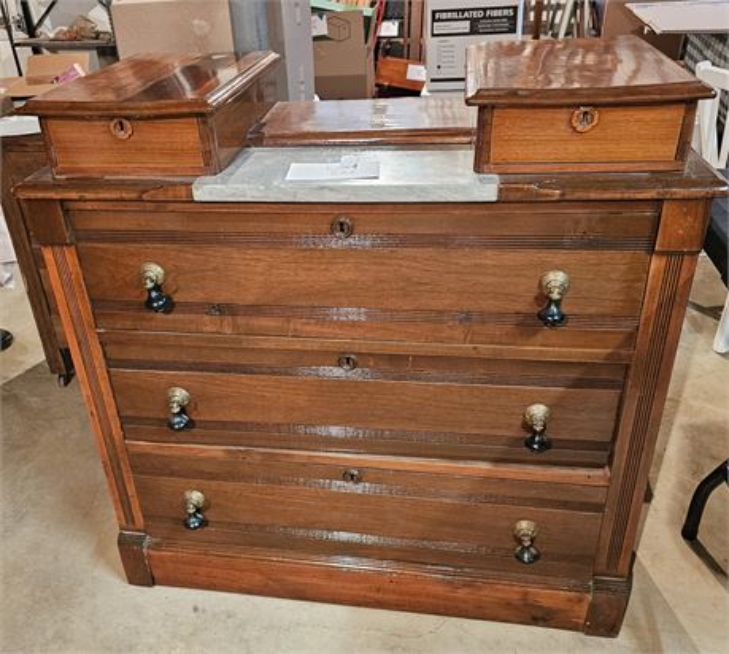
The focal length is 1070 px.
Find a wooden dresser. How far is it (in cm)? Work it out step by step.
Position in the image: (378, 383)
Opposite edges: (78, 364), (664, 397)
Size in the image = sqrt((664 - 78)^2 + (397 - 364)^2) = 587 px
Physical size: about 89.0 cm
Depth = focal length * physical size / size in the image = 1070 * 89.0 / 587 = 162.2 cm
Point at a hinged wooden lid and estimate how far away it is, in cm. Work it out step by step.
Position in the image: (156, 84)
Opposite edges: (23, 110), (277, 59)
Size in the image = sqrt((277 - 23)^2 + (110 - 59)^2) = 259 px
Physical size: about 37.3 cm
Depth = focal length * physical size / size in the image = 1070 * 37.3 / 259 = 154.1 cm
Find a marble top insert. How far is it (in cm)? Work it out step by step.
Position in the image: (386, 188)
Opposite edges: (192, 184), (497, 178)
Size in the image = sqrt((497 - 192)^2 + (184 - 178)^2) = 305 px
Physical size: about 42.3 cm
Depth = focal length * physical size / size in the image = 1070 * 42.3 / 305 = 148.4 cm
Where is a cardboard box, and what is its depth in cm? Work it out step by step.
Position in the image: (345, 56)
Opposite edges: (343, 11), (345, 99)
Size in the image = sqrt((345 - 343)^2 + (99 - 11)^2) = 88 px
Physical size: about 29.3 cm
Depth = focal length * physical size / size in the image = 1070 * 29.3 / 88 = 356.3 cm
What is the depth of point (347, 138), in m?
1.637
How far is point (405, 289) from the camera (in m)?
1.539
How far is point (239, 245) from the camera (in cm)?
154.9
